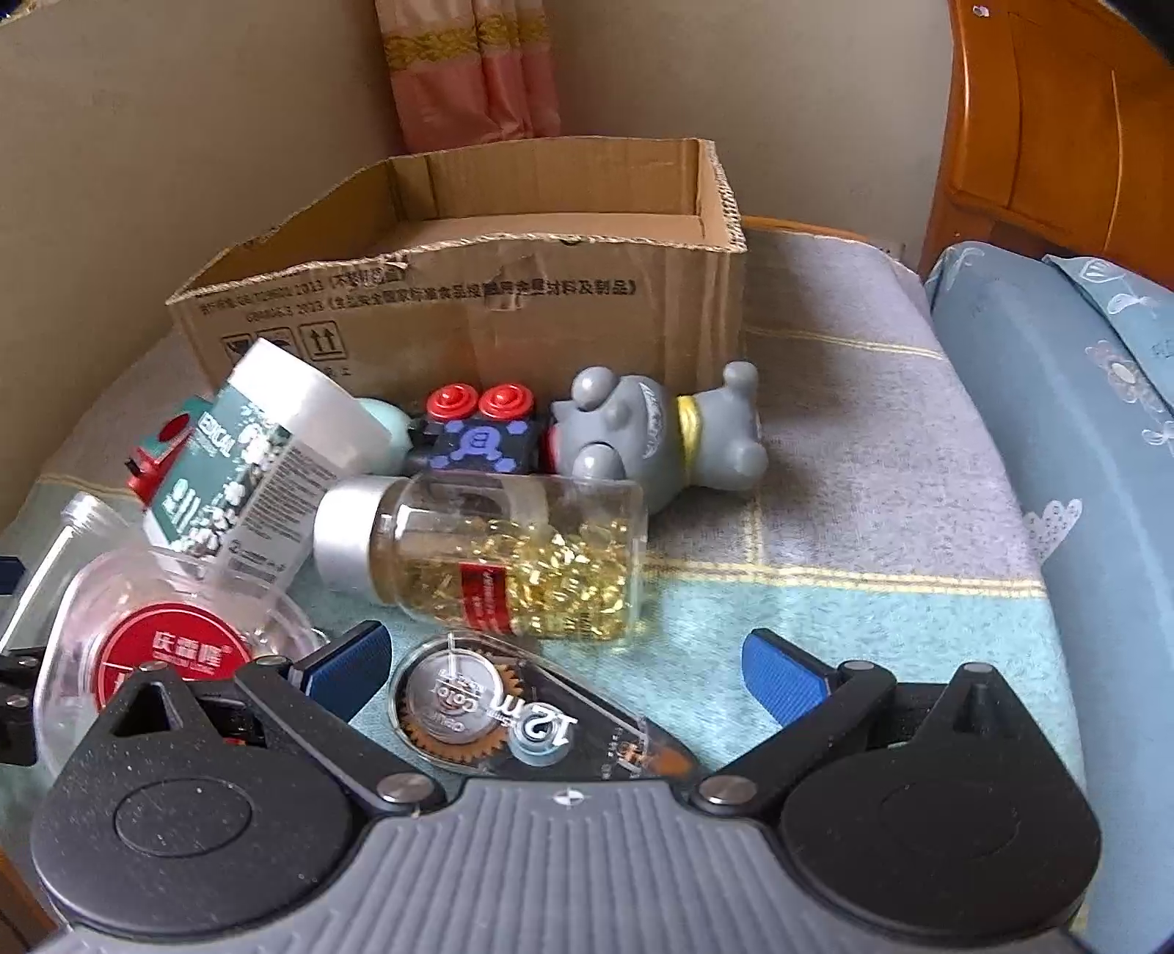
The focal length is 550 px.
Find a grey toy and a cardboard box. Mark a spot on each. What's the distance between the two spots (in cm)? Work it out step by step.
Grey toy: at (617, 428), depth ≈ 16.2 cm
Cardboard box: at (532, 260), depth ≈ 16.6 cm
Difference in the image plane ≈ 6.3 cm
Depth difference = 16.6 - 16.2 = 0.4 cm
Straight-line distance = sqrt(difference in the image plane^2 + depth difference^2) = sqrt(6.3^2 + 0.4^2) = 6.3 cm
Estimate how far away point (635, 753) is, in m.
0.125
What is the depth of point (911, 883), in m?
0.035
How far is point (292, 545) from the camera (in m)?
0.153
